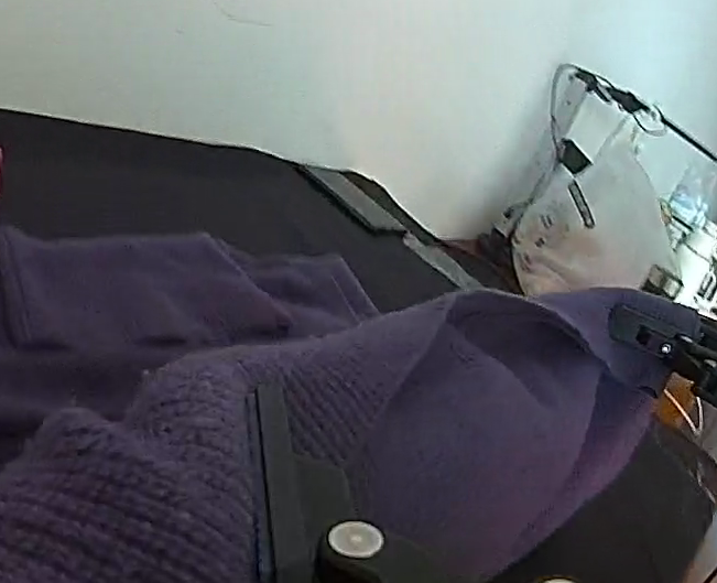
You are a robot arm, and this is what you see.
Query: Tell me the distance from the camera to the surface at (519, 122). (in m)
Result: 1.29 metres.
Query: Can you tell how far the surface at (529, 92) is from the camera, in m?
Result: 1.25 metres.
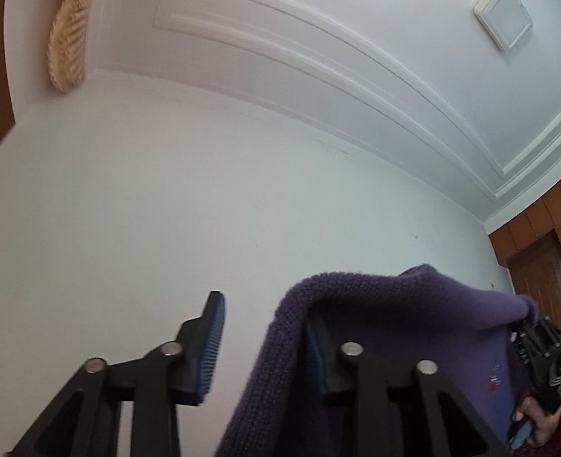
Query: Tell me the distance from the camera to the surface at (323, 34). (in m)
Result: 1.36 metres.
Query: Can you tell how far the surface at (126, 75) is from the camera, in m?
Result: 1.29 metres.
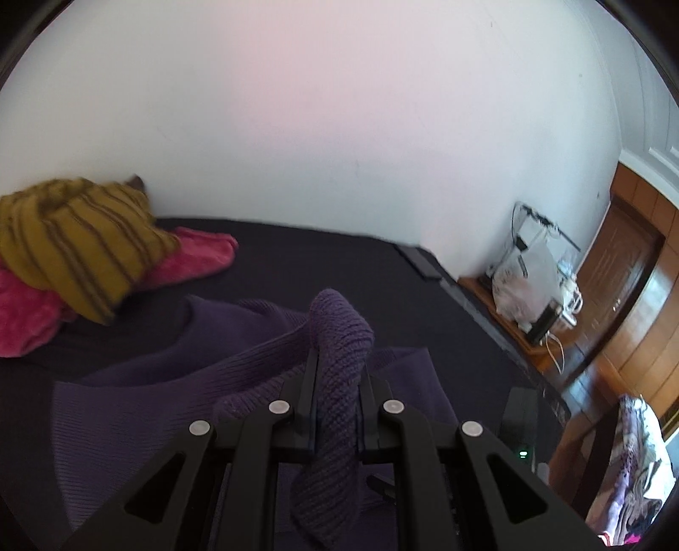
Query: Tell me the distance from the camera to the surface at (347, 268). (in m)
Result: 0.54 metres.
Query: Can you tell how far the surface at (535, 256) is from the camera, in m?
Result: 0.82 metres.
